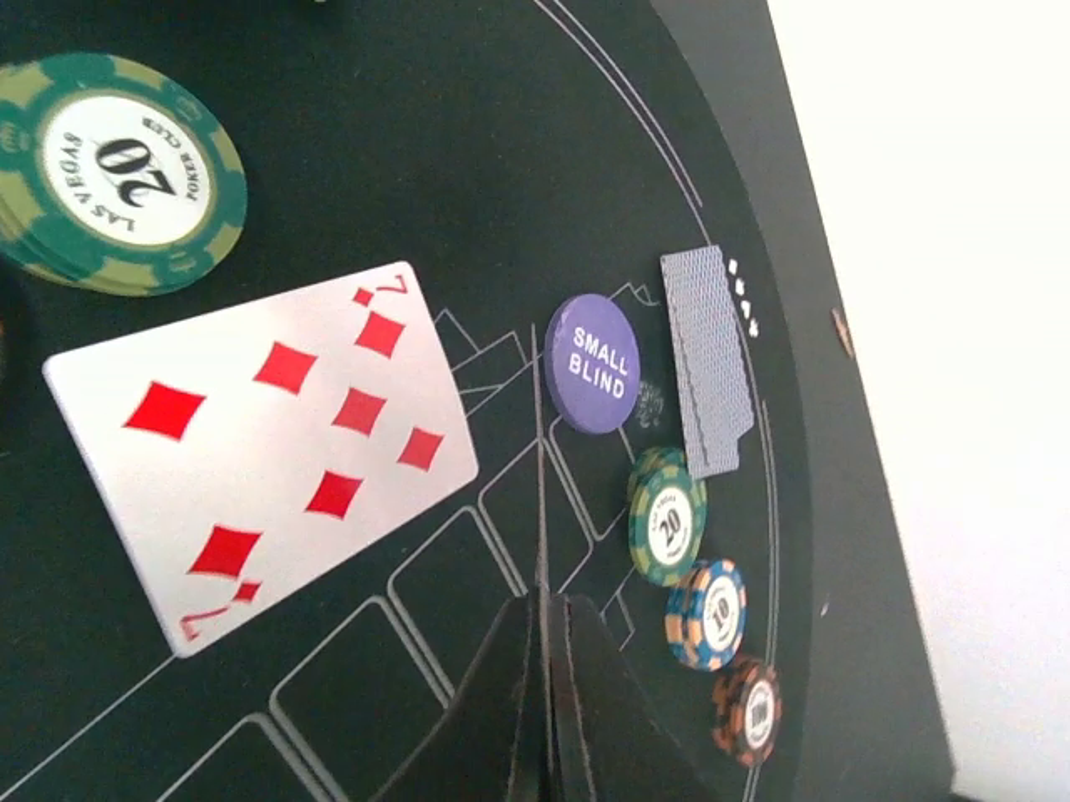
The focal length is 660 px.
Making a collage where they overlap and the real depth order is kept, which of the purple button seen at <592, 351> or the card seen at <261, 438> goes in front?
the card
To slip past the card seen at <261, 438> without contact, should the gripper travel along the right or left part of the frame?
right
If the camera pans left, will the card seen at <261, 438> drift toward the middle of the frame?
yes
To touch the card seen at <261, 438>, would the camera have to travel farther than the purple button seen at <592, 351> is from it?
no
